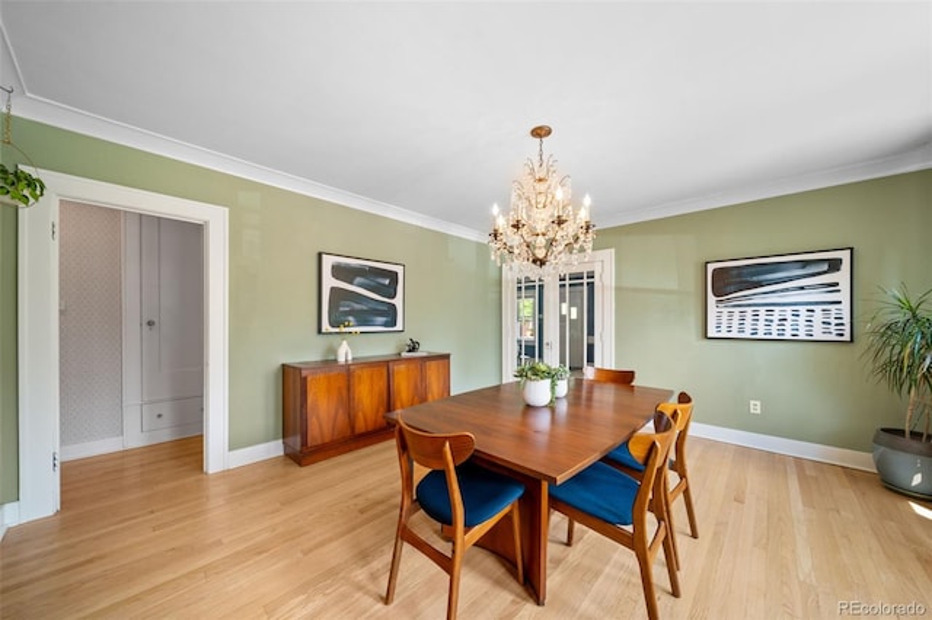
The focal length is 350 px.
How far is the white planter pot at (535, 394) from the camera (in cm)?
199.4
